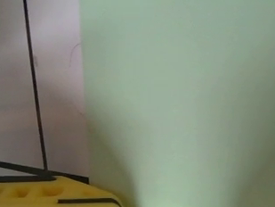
> How much depth separates the paper located at (200, 80) from pixel (140, 151)? [m] Number only.
0.023
> How much more remote from the camera is pixel (146, 41) than pixel (237, 126)? [m] Number only.
0.025
> which one is more distant pixel (173, 141) or pixel (119, 114)
pixel (119, 114)
> Let me know whether pixel (243, 165) is farther from the camera than 0.05 metres. Return a boolean.
true
> Camera-to-pixel (164, 4) range? [m] Number only.
0.114
